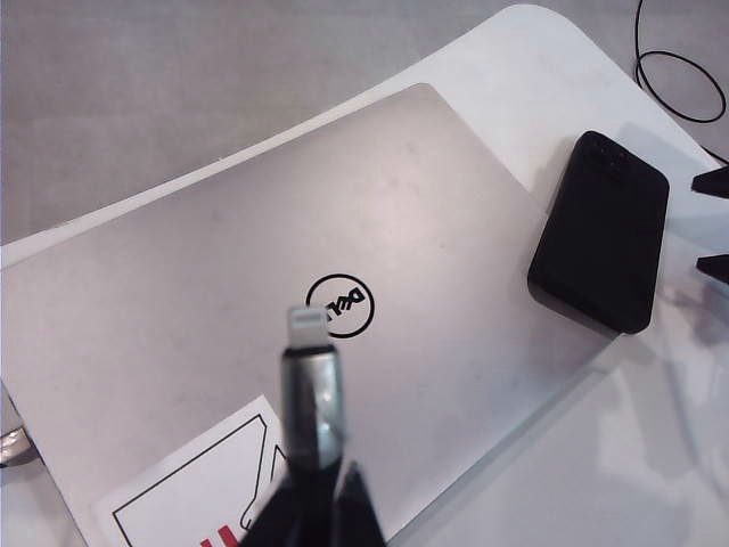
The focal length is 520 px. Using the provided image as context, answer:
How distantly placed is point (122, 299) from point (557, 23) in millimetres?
445

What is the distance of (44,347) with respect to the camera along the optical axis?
262mm

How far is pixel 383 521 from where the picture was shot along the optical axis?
25.8cm

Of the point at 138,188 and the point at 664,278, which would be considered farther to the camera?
the point at 138,188

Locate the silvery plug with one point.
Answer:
(310, 343)

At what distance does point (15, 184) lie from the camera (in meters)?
1.046

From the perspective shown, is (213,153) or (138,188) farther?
(213,153)

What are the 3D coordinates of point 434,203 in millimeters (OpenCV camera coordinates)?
(40, -48, 346)

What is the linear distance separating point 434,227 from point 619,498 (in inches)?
7.70

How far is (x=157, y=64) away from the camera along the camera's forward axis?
4.070 feet

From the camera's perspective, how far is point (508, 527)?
286 mm

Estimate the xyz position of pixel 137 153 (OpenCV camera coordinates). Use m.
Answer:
(-0.515, -0.264, 1.129)

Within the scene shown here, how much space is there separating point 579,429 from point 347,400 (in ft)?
0.485

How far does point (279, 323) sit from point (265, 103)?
3.542ft

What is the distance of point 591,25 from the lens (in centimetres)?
166.5

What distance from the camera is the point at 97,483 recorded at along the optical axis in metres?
0.241

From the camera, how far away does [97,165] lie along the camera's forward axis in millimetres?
1098

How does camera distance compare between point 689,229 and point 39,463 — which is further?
point 689,229
